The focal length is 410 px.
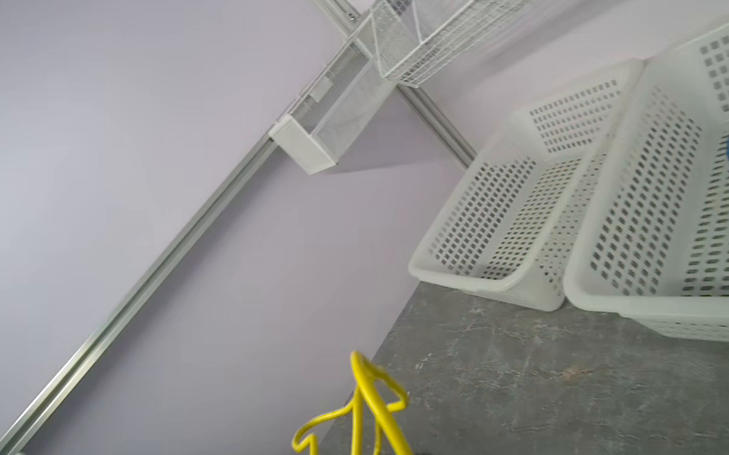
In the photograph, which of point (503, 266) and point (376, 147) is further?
point (376, 147)

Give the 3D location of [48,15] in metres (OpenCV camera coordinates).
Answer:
(-0.468, -0.295, 0.674)

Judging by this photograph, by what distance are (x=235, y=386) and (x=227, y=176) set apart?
348mm

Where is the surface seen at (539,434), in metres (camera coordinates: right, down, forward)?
(0.181, 0.199, 0.394)

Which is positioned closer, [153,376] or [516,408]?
[516,408]

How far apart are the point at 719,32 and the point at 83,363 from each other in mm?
919

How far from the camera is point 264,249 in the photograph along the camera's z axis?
77.0 centimetres

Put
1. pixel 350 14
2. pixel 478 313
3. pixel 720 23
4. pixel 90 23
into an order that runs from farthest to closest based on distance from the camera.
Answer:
1. pixel 350 14
2. pixel 90 23
3. pixel 478 313
4. pixel 720 23

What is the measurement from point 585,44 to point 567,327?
0.384 metres

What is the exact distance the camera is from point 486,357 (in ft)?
1.731

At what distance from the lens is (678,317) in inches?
9.95

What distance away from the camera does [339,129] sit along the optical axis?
0.663 m

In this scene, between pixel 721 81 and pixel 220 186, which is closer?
pixel 721 81

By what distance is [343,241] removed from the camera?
830 mm

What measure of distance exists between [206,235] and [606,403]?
640mm

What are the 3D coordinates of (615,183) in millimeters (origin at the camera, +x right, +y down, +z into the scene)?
(254, -41, 391)

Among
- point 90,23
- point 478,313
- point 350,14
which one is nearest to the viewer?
point 478,313

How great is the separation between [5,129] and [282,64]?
42.5 centimetres

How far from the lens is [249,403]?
0.750 metres

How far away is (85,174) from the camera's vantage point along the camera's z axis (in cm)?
68.1

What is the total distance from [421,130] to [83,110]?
1.987ft

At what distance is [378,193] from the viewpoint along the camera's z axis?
86.3 centimetres

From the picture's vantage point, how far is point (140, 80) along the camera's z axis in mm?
714
